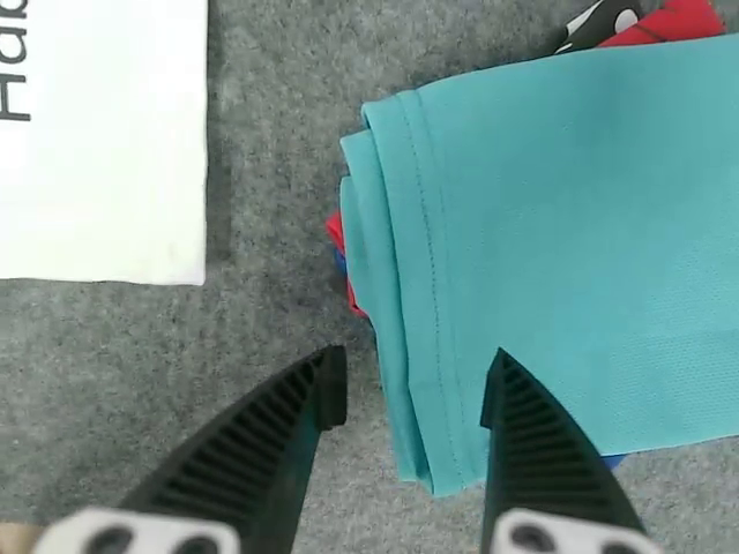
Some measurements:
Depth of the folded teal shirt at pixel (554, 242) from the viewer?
Somewhere near 18.0 centimeters.
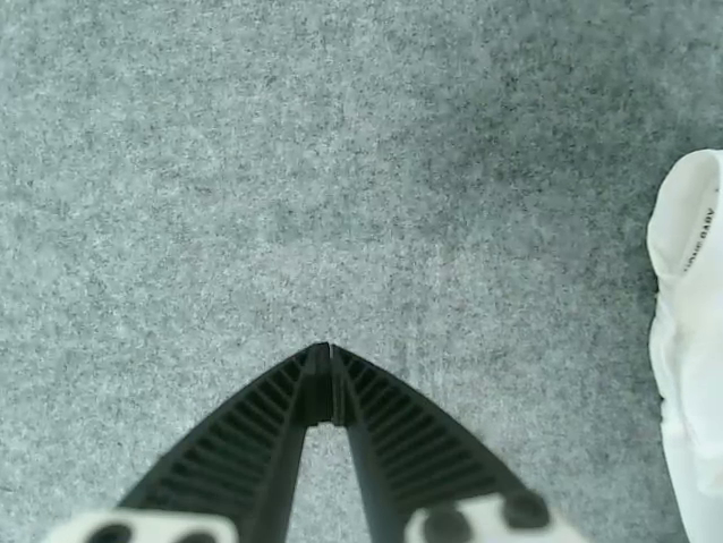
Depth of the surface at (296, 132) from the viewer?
Somewhere near 22.9 centimeters.
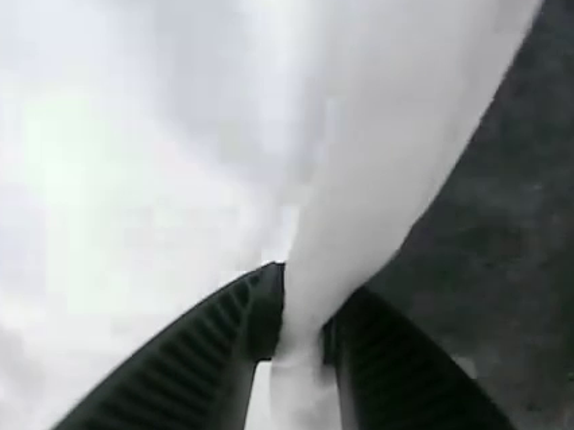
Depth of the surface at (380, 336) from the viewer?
Somewhere near 11.0 centimeters.
